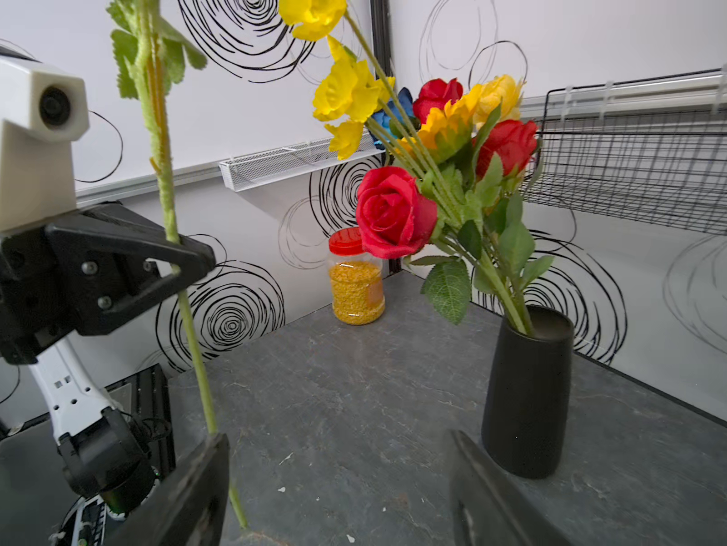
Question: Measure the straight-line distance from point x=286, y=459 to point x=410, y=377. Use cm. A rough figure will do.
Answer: 26 cm

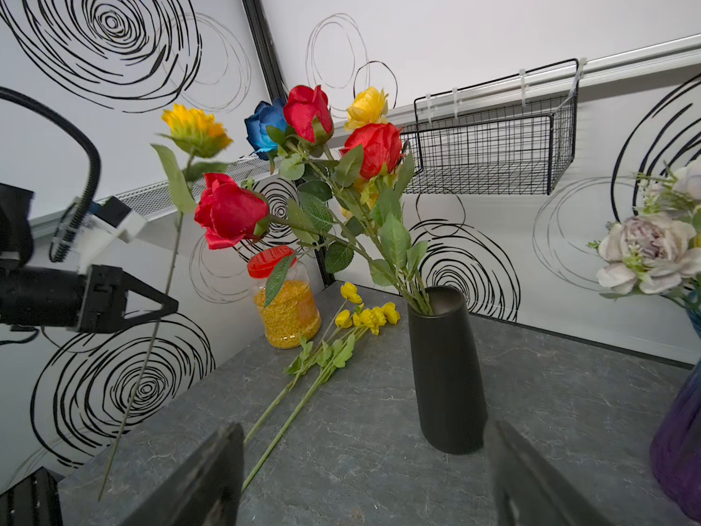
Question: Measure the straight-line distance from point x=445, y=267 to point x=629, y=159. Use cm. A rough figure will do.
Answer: 39 cm

